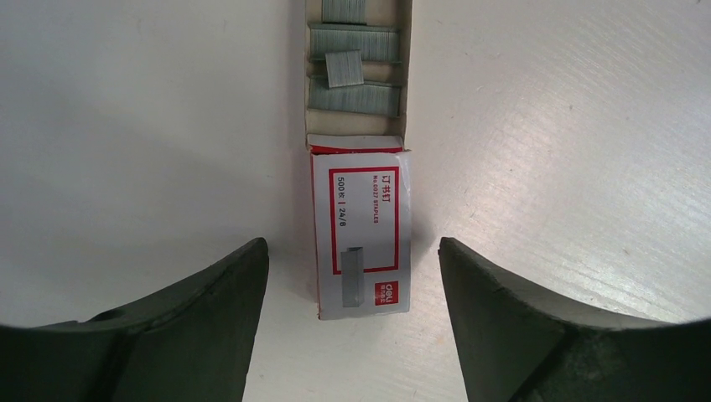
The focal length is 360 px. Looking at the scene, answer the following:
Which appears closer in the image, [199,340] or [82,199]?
[199,340]

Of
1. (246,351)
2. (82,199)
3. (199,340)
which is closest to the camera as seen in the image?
(199,340)

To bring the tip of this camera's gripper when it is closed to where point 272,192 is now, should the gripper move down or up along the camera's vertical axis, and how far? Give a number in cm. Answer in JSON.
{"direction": "up", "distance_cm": 2.2}

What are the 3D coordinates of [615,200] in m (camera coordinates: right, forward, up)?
(0.117, 0.163, 0.002)

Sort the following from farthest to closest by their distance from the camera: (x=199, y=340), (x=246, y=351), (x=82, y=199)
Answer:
(x=82, y=199), (x=246, y=351), (x=199, y=340)

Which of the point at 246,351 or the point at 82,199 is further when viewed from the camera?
the point at 82,199

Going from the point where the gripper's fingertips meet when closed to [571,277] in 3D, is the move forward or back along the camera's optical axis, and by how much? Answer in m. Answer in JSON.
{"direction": "forward", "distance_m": 0.021}

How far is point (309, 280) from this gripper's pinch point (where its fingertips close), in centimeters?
2.6

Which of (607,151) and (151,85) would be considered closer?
(151,85)

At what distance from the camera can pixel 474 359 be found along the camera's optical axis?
4.24 inches

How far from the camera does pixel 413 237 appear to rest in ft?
0.517

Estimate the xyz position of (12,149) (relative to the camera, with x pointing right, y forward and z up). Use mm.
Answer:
(-130, 134, 21)

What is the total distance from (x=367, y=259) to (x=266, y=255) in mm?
41

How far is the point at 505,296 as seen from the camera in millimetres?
86

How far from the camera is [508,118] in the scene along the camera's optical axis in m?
0.150

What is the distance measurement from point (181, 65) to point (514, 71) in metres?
0.130

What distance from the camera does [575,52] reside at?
14.7cm

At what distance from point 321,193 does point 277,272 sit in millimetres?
43

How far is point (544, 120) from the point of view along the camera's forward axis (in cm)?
15.2

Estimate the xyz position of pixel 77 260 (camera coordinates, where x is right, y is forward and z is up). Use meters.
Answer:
(-0.114, 0.146, -0.023)

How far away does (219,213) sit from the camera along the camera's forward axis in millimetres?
147

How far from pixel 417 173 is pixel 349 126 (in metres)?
0.035

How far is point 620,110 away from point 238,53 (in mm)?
160

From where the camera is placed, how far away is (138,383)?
6.2 centimetres

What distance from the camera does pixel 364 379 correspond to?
0.171 m

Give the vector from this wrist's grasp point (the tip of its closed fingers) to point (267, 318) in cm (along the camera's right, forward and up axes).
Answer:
(-3.8, 1.0, -3.3)

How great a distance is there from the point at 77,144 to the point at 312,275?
0.104 m
